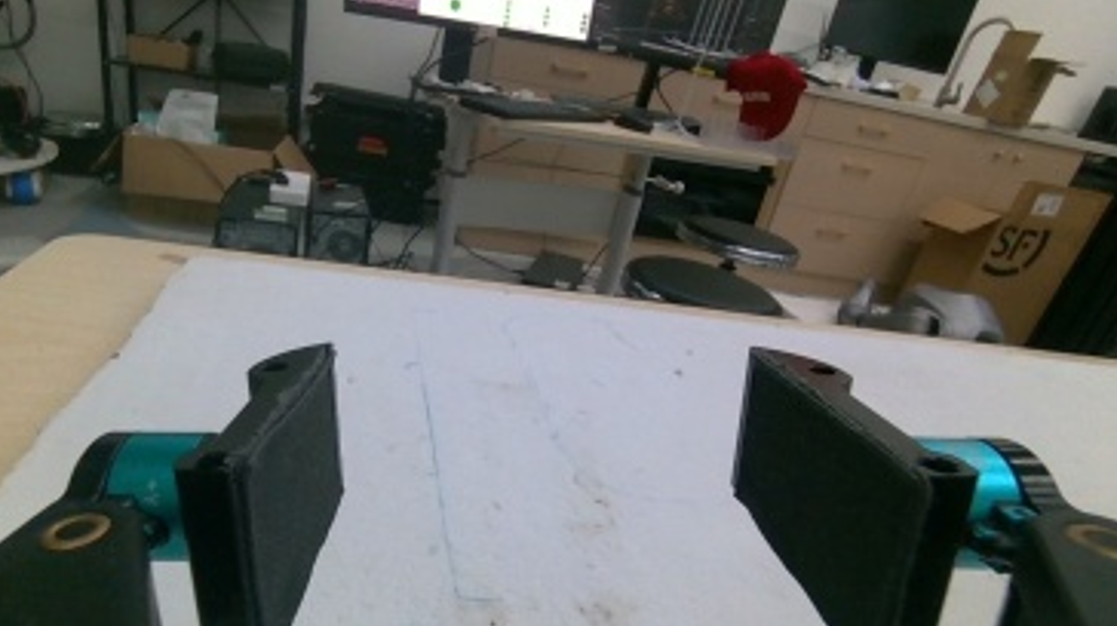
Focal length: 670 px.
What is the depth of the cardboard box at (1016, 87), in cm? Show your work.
True span ≈ 24.8 cm
Endpoints: (988, 61), (1035, 105)
Span in pixels = sqrt((1035 - 988)^2 + (105 - 61)^2) = 64 px
Depth = focal length * true span / span in pixels = 670 * 24.8 / 64 = 259.6 cm
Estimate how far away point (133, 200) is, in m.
2.342
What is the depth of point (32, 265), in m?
0.391
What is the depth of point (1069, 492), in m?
0.339
